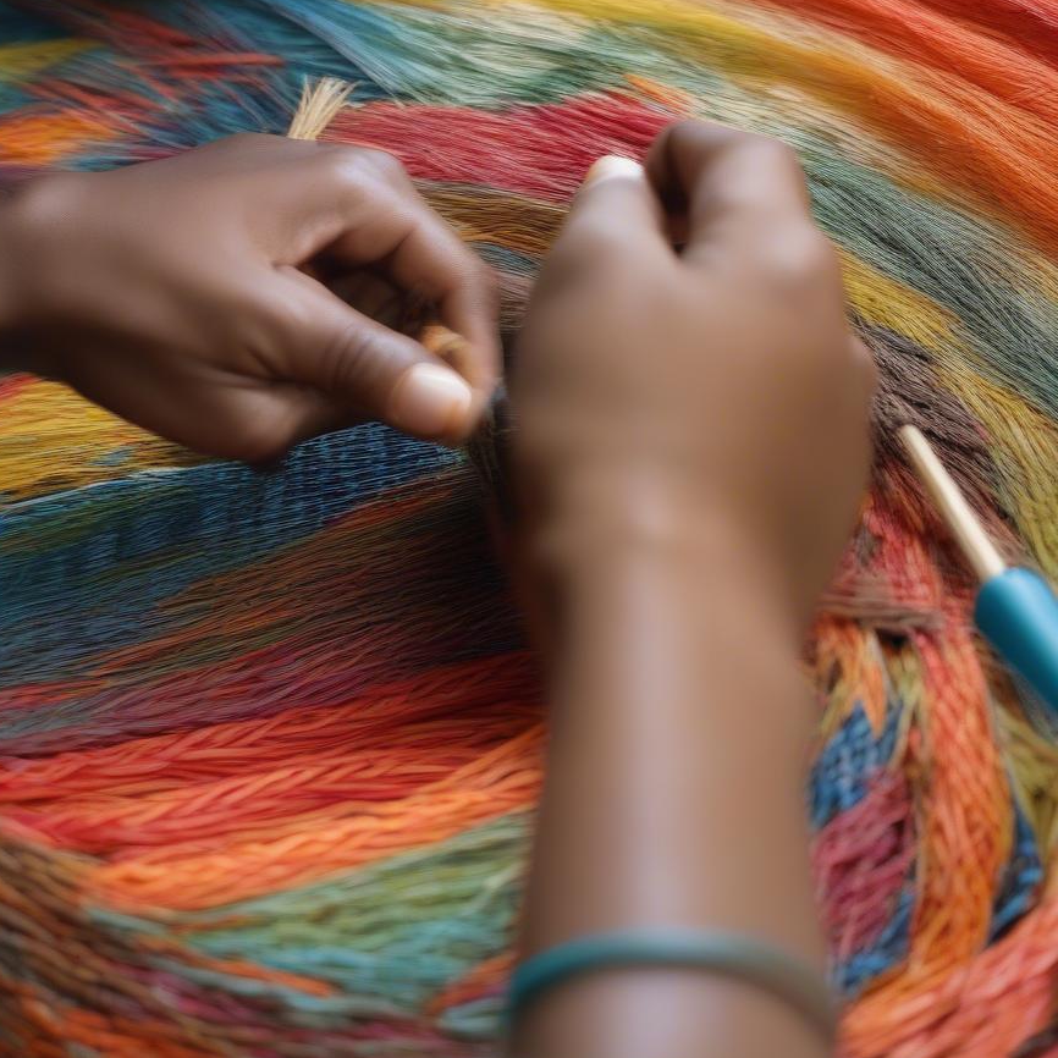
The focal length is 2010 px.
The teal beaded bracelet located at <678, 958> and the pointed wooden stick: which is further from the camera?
The pointed wooden stick.
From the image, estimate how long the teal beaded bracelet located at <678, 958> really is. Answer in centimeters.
5.9 cm.
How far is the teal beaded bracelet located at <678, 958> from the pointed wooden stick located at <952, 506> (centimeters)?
16.7 cm.
